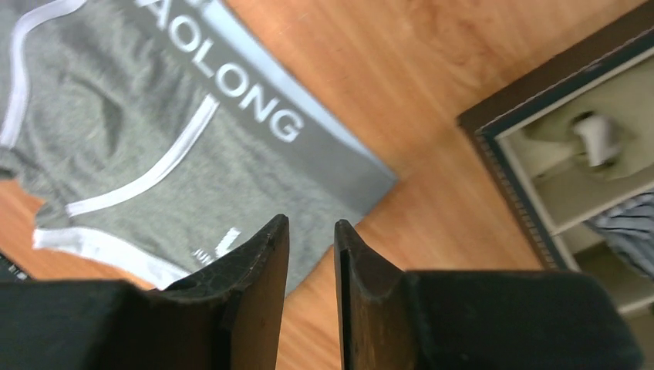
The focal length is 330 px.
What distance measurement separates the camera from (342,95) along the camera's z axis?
199mm

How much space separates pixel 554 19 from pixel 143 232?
292mm

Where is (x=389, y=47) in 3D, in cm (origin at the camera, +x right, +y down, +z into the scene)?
(3.7, -7.7, 18.7)

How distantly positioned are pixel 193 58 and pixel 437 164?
16.2cm

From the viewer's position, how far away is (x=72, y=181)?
0.758 ft

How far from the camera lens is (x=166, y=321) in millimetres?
44

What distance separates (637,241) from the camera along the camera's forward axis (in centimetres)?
15.1

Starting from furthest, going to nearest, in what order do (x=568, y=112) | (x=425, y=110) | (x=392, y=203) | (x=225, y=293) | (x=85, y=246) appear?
1. (x=85, y=246)
2. (x=392, y=203)
3. (x=425, y=110)
4. (x=568, y=112)
5. (x=225, y=293)

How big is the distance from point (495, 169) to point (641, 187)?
0.060m

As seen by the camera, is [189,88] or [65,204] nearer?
[189,88]

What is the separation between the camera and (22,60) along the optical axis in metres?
0.206

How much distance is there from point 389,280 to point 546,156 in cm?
16.8

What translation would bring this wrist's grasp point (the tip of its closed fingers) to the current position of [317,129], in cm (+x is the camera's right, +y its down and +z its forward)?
(0.2, -5.1, 5.6)

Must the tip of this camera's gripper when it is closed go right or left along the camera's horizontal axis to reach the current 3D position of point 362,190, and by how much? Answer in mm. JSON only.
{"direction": "right", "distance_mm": 31}

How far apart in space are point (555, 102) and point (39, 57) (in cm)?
28.8

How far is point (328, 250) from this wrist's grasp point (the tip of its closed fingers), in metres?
0.092

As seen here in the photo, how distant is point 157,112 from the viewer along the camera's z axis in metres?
0.205

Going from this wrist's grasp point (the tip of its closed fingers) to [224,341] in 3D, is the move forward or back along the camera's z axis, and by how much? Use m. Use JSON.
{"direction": "back", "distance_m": 0.091}

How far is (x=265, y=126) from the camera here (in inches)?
8.06

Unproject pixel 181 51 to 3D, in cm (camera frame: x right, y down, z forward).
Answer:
(-8.5, -7.9, 19.6)

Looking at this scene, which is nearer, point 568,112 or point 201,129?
point 568,112

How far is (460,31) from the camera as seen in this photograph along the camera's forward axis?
0.180m

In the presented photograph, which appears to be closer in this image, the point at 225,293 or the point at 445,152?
the point at 225,293

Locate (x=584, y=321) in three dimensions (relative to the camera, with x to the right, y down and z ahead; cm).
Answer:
(2.5, 1.3, 3.1)

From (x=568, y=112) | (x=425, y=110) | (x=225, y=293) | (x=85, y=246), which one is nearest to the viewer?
(x=225, y=293)

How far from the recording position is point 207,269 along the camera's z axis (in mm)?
89

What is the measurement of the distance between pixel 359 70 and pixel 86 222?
0.730ft
